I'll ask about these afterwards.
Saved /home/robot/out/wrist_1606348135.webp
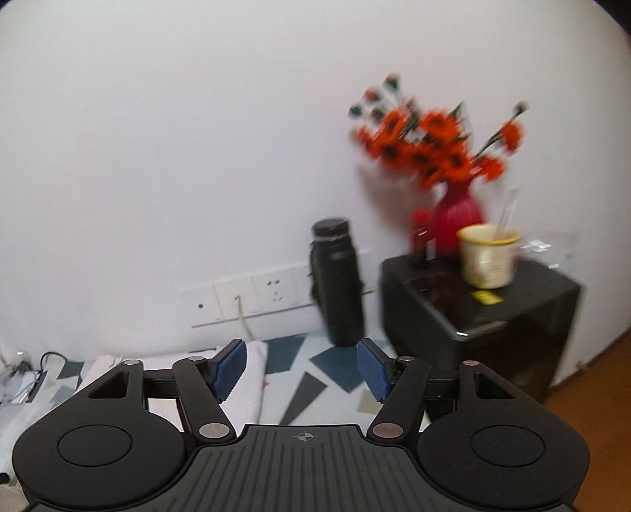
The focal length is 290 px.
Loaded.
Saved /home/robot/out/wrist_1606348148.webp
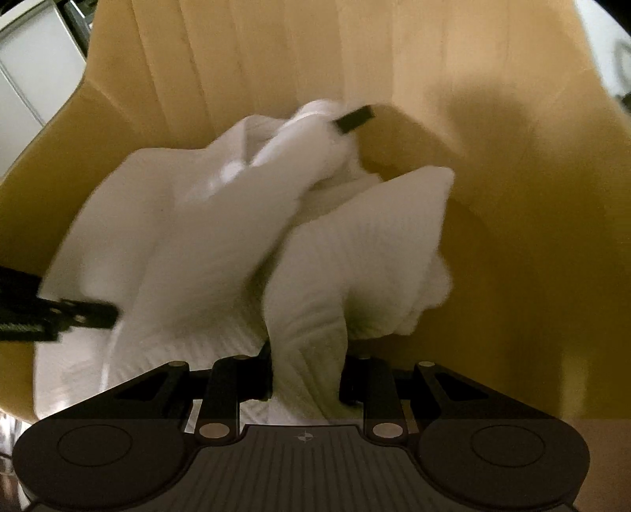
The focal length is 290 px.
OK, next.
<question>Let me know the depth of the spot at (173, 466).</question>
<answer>43 millimetres.</answer>
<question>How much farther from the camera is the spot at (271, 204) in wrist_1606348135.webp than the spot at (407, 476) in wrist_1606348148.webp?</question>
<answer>540 millimetres.</answer>
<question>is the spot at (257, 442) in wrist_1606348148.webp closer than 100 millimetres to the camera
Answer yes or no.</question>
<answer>Yes.</answer>
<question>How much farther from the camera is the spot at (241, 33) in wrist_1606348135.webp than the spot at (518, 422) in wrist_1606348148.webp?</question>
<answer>403 millimetres.</answer>
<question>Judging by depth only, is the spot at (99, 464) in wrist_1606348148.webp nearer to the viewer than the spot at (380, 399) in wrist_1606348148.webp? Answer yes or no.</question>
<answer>Yes.</answer>
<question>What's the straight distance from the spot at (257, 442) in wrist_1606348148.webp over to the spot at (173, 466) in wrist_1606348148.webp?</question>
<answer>18 millimetres.</answer>
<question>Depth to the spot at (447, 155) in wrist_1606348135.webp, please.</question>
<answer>408 millimetres.</answer>
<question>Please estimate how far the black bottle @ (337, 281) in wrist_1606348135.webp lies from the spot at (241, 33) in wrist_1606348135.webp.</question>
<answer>550 millimetres.</answer>
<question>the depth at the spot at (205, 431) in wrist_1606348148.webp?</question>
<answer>52 millimetres.</answer>
